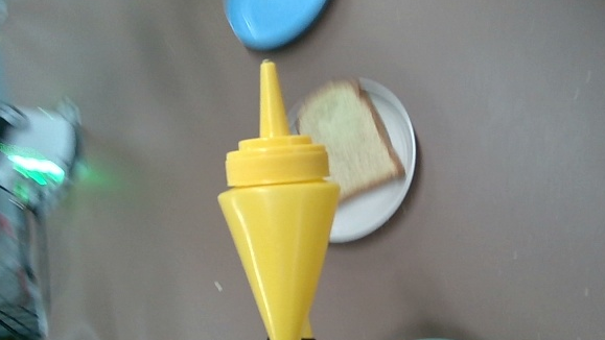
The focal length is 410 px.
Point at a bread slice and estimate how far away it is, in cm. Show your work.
Pixel: (340, 117)
Edge pixels: (321, 88), (371, 188)
Size in pixels = √((371 - 321)² + (188 - 88)²) = 112 px
Physical size ≈ 14.4 cm
Distance = focal length · physical size / size in pixels = 410 · 14.4 / 112 = 52.7 cm
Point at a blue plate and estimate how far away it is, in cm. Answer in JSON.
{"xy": [274, 0], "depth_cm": 61.8}
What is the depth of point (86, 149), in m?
0.849
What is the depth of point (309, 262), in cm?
14.2
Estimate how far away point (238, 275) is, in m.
0.594
